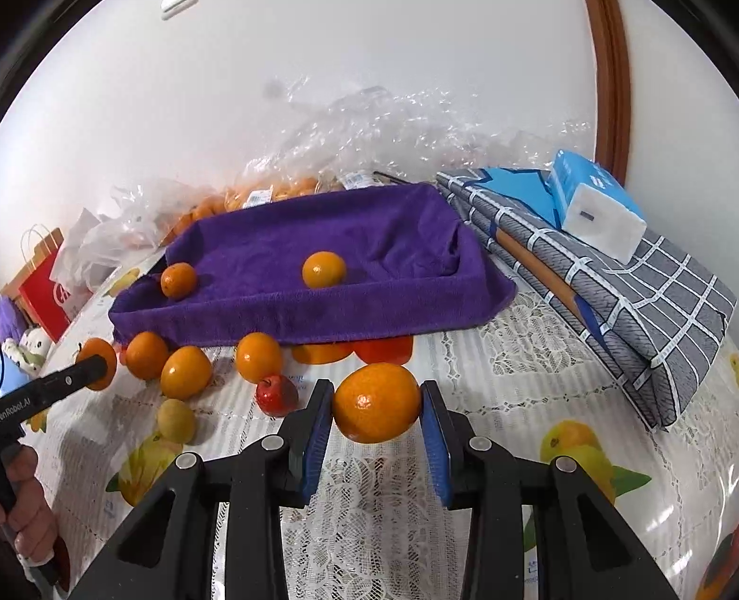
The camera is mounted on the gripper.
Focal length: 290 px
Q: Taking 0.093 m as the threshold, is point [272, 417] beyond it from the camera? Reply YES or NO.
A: YES
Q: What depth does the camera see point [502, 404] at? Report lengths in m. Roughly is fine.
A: 0.14
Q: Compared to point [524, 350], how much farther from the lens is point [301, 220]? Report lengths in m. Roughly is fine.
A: 0.18
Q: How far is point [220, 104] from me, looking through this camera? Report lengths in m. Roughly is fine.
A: 0.40
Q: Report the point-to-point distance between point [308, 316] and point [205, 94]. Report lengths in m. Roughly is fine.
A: 0.53
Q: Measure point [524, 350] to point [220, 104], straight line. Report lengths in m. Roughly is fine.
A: 0.60
